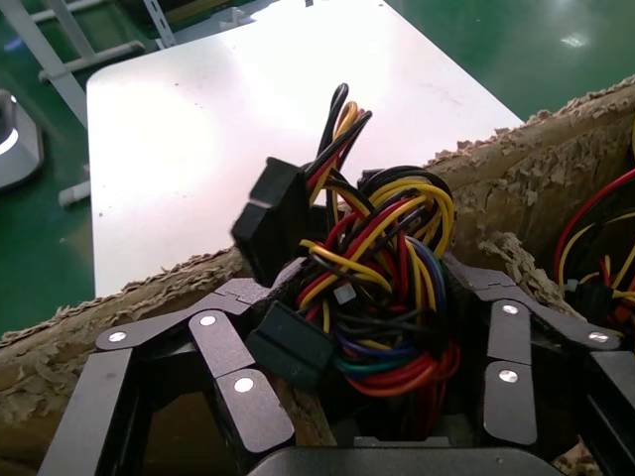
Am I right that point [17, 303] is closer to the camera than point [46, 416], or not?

no

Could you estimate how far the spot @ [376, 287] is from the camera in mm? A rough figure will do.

129 mm

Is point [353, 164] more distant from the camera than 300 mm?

yes

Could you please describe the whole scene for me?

A dark two-fingered gripper is around a bundle of colourful cables with black connectors, beside the ragged edges of what looks like a worn cardboard box. More cables can be seen at the right. Behind them are a white flat surface and a green floor.

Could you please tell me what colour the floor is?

The floor is green.

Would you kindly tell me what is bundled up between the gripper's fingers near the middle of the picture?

It is a bundle of multicoloured electrical cables with black connectors.

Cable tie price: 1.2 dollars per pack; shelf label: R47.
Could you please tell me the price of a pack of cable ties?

A pack of cable ties costs 1.2 dollars.

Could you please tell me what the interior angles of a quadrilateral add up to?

The interior angles of a quadrilateral add up to 360 degrees.

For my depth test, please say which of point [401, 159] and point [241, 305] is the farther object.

point [401, 159]

